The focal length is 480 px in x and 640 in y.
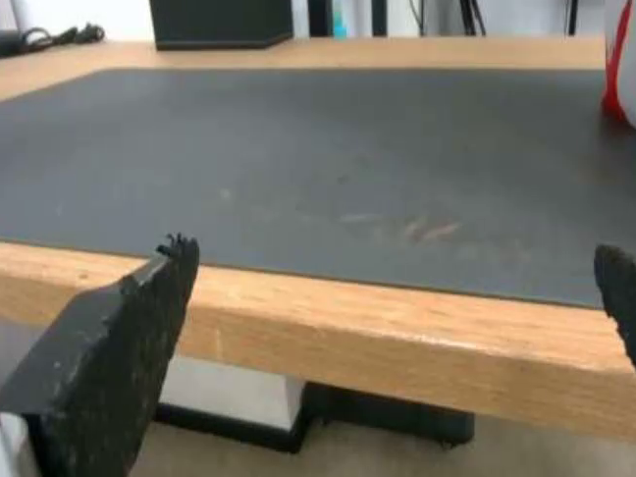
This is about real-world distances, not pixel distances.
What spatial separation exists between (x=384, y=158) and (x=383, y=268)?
0.403 feet

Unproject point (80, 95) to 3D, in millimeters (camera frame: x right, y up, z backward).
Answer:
(-267, 121, -569)

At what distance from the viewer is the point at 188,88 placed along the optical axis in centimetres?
55.3

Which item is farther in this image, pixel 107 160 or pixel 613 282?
pixel 107 160

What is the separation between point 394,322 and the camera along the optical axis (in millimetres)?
183

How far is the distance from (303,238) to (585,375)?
0.14 meters

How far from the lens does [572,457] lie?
3.733ft

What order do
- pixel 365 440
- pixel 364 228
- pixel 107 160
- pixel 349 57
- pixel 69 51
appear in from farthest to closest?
pixel 365 440
pixel 69 51
pixel 349 57
pixel 107 160
pixel 364 228

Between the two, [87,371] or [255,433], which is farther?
[255,433]

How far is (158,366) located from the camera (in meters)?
0.11

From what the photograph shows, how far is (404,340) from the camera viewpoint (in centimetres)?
17.7

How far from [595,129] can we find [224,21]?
1.954ft

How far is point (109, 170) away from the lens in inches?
14.02

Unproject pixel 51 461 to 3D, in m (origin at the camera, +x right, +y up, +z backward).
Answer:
(-0.040, -0.026, -0.076)

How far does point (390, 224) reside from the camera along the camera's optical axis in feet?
0.81

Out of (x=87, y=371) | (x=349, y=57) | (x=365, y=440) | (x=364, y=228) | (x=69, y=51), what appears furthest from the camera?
(x=365, y=440)

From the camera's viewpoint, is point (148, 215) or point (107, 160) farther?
point (107, 160)

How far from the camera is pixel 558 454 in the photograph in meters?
1.15

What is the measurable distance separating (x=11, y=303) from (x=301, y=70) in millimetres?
395

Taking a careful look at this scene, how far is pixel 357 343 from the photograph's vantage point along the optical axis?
0.607 feet

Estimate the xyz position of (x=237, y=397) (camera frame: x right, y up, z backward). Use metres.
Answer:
(-0.212, -0.318, -1.289)

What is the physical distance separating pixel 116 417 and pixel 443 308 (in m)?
0.13

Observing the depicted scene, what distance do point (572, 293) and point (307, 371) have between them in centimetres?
11.0
